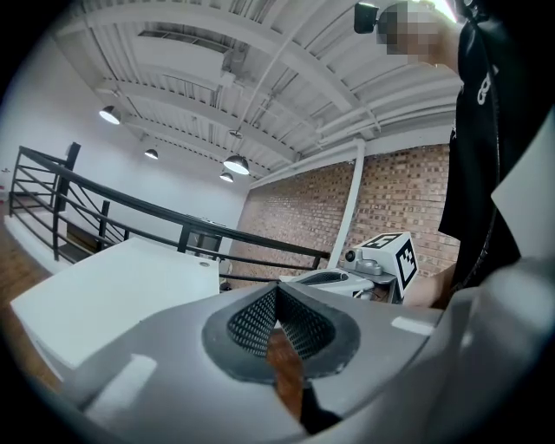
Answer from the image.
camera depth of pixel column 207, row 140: 3.7 m.
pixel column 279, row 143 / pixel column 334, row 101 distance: 1.8 m.
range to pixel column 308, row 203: 2.3 m.
